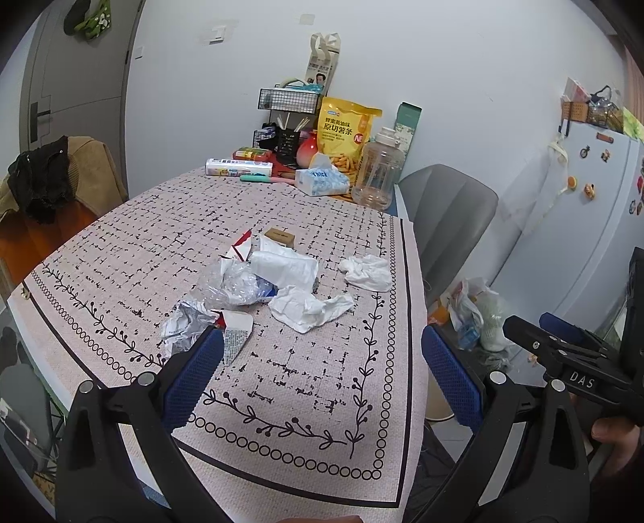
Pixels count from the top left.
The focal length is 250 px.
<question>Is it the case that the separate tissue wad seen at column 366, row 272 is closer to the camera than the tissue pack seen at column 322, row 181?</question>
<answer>Yes.</answer>
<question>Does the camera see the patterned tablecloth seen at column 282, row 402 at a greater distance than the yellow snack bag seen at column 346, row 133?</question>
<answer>No.</answer>
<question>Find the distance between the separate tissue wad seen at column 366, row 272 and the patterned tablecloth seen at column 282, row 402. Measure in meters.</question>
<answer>About 0.229 meters apart.</answer>
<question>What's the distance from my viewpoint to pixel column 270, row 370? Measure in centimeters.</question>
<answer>Roughly 24.3 centimeters from the viewpoint.</answer>
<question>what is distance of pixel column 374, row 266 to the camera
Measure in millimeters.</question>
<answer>Its depth is about 372 millimeters.</answer>
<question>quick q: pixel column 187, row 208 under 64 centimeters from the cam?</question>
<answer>Yes.</answer>
